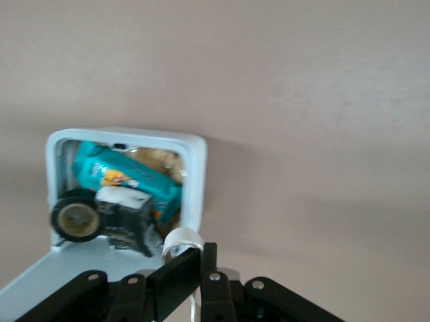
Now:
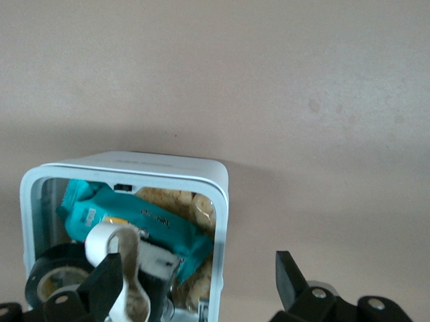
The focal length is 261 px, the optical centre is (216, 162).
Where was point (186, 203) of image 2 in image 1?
[170, 166]
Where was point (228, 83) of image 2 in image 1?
[208, 73]
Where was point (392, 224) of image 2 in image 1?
[342, 191]
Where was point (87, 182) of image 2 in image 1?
[94, 145]
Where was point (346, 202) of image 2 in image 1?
[304, 172]
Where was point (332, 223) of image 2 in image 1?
[293, 190]
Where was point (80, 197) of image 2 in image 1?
[89, 155]
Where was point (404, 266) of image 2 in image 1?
[351, 226]
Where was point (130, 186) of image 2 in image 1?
[124, 145]
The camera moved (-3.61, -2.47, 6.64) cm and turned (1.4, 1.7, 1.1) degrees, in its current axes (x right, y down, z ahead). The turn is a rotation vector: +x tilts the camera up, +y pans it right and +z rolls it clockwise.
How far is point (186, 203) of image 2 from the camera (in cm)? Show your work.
In image 1: (170, 166)
Lens distortion: small
Without the rotation = (170, 166) rotated by (-1.4, -1.7, -1.1) degrees = (162, 173)
Shift in y = 173 − 203 = -30 px
Pixels from centre = 173 − 162 = 11 px
Depth = (focal length × move down − pixels from centre × move ahead) / shift = (261 × (-2.47) − 11 × 6.64) / (-30) = (-644.67 − 73.04) / (-30) = -717.71 / (-30) = 23.9 cm
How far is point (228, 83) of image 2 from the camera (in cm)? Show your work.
In image 1: (208, 73)
Lens distortion: small
Without the rotation = (208, 73) rotated by (-1.4, -1.7, -1.1) degrees = (199, 80)
Shift in x = 199 − 228 = -29 px
Pixels from centre = 199 − 216 = -17 px
Depth = (focal length × move right − pixels from centre × move ahead) / shift = (261 × (-3.61) − (-17) × 6.64) / (-29) = (-942.21 − (-112.88)) / (-29) = -829.33 / (-29) = 28.6 cm
